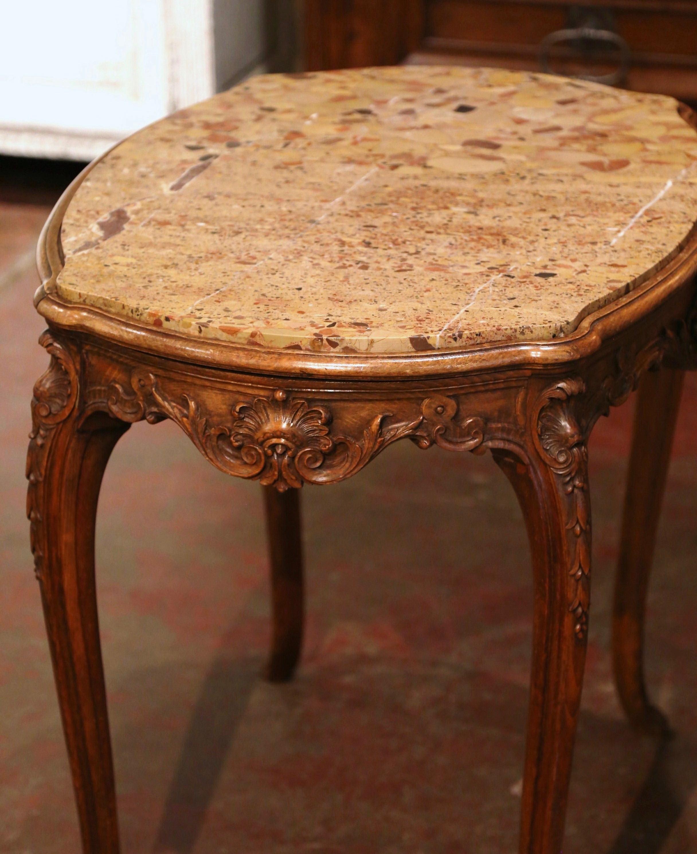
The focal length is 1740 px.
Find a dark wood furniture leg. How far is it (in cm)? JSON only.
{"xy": [643, 540], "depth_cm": 218.7}
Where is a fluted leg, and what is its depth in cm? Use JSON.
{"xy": [552, 634], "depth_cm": 167.0}
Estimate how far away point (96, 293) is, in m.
1.63
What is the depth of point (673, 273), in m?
1.69
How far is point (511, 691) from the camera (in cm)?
236.1
